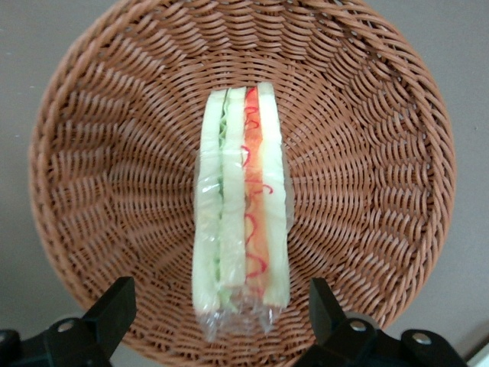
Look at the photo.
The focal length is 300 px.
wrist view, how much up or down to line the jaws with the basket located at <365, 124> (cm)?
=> up by 8.9 cm
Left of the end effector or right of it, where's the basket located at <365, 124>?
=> right
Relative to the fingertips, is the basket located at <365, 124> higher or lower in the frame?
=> higher
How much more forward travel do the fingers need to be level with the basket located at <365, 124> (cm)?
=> 8.3 cm
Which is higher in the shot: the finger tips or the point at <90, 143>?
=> the point at <90, 143>
